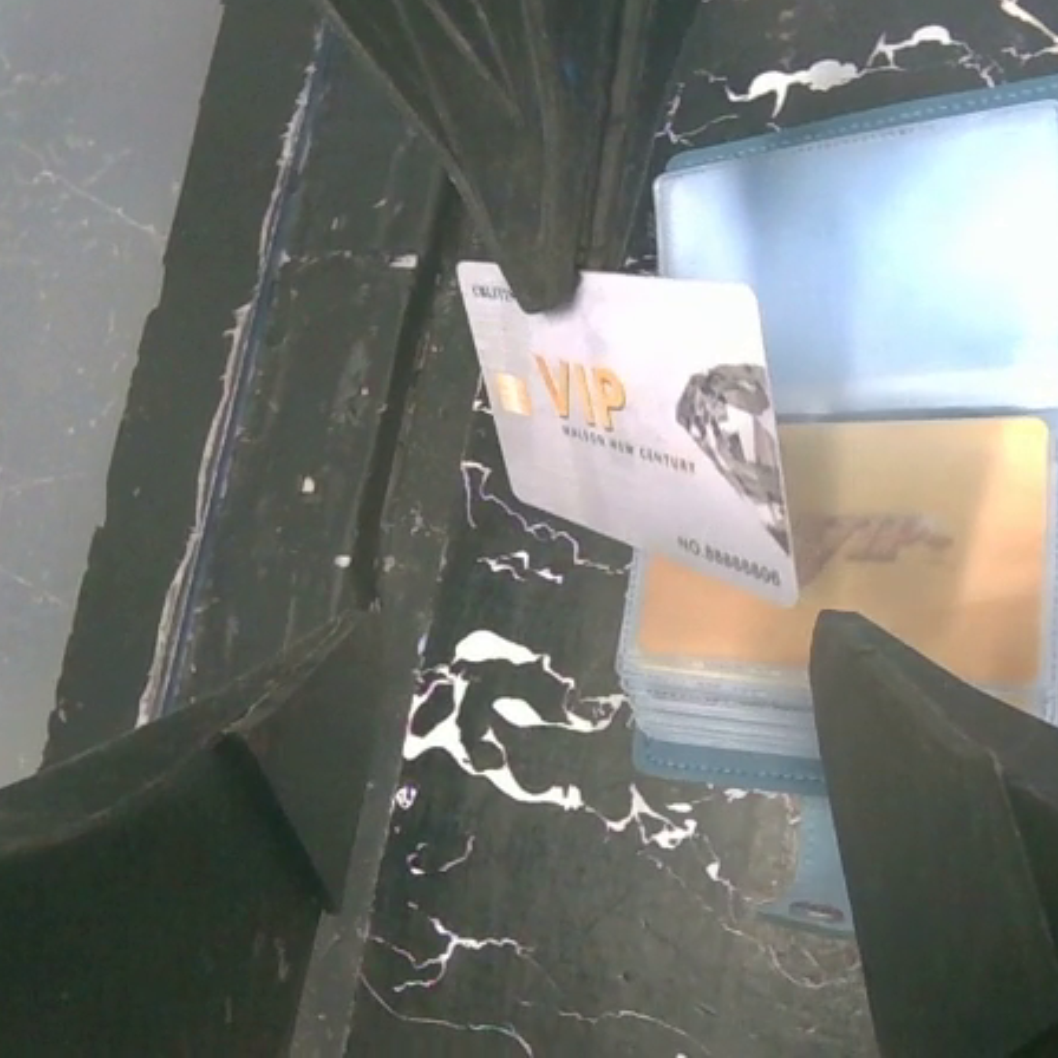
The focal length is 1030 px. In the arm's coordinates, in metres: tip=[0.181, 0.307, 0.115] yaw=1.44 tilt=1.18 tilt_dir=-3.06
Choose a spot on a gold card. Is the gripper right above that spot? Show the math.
Gold card: at (917, 492)
Going straight down, the gripper lands at: (764, 674)
Error right in the image ≈ 0.035 m
Error up in the image ≈ 0.036 m
Image right, in the arm's axes = (cos(yaw), sin(yaw)) = (cos(1.44), sin(1.44)) = (0.130, 0.991)
Image up, in the arm's axes = (-sin(yaw), cos(yaw)) = (-0.991, 0.130)
Move = error right × image right + error up × image up = 0.035 × (0.130, 0.991) + 0.036 × (-0.991, 0.130) = (-0.031, 0.039) m
Target = tip + move = (0.181, 0.307) + (-0.031, 0.039) = (0.150, 0.346) m
Length of the move = √((-0.031)² + 0.039²) = 0.050 m
Lined up (within 0.02 m)? 0.050 ≥ 0.02, so no
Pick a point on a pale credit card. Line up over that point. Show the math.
Pale credit card: at (631, 395)
Going straight down, the gripper lands at: (764, 674)
Error right in the image ≈ -0.002 m
Error up in the image ≈ 0.042 m
Image right, in the arm's axes = (cos(yaw), sin(yaw)) = (cos(1.44), sin(1.44)) = (0.130, 0.991)
Image up, in the arm's axes = (-sin(yaw), cos(yaw)) = (-0.991, 0.130)
Move = error right × image right + error up × image up = -0.002 × (0.130, 0.991) + 0.042 × (-0.991, 0.130) = (-0.042, 0.003) m
Target = tip + move = (0.181, 0.307) + (-0.042, 0.003) = (0.139, 0.310) m
Length of the move = √((-0.042)² + 0.003²) = 0.042 m
Lined up before moving (within 0.02 m)? 0.042 ≥ 0.02, so no
